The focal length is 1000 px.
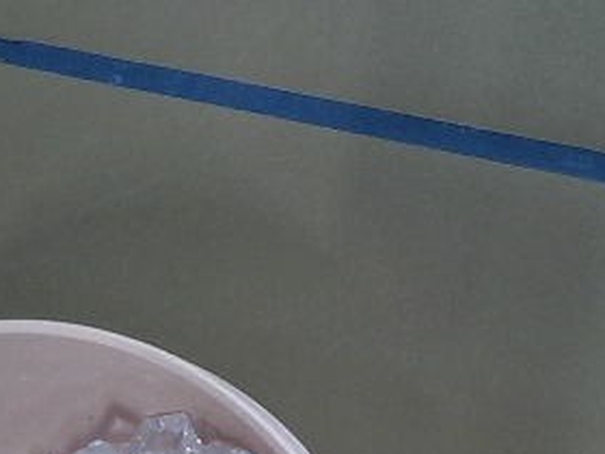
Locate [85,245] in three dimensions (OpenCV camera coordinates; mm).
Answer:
(-79, 7, 376)

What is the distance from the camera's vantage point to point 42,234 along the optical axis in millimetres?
380

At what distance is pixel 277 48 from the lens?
0.363 metres

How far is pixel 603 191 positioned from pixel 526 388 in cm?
7.2

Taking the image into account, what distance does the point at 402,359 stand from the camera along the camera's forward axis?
0.342 meters

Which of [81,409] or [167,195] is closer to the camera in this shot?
[81,409]

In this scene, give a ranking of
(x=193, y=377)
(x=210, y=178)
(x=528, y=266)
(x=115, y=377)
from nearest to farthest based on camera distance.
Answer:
(x=193, y=377)
(x=115, y=377)
(x=528, y=266)
(x=210, y=178)

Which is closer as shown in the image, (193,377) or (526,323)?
(193,377)

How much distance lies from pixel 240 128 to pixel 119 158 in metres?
0.047

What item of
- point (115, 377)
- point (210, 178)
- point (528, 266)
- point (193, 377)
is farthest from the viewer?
point (210, 178)

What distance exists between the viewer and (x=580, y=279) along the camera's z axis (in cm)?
32.9

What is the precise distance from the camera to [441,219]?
34.3cm

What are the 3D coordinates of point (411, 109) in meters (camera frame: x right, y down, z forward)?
(0.038, -0.041, 0.349)

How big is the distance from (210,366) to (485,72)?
142mm

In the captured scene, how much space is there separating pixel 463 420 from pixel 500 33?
0.134 metres

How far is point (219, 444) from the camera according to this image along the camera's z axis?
328mm

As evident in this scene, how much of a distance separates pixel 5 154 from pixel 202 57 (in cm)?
8.3

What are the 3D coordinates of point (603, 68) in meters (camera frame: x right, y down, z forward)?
(0.102, -0.054, 0.333)

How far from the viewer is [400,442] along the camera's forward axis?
1.116 ft

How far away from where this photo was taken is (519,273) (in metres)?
0.335

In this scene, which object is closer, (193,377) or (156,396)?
(193,377)

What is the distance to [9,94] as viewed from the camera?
388 mm

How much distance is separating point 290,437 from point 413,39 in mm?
150
